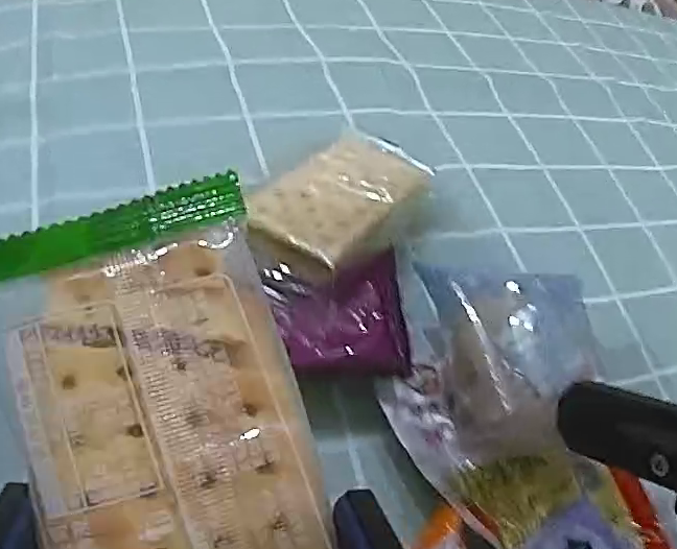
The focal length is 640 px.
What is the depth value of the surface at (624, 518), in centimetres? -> Approx. 18.8 cm
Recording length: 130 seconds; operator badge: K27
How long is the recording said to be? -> 130 seconds
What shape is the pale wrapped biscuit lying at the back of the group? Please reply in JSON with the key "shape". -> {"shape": "rectangular"}
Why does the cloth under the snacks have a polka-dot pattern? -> The cloth actually has a grid of lines on it, not polka dots.
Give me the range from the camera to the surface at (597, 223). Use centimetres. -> Approx. 29.7 cm
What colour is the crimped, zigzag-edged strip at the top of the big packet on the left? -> The strip is green.
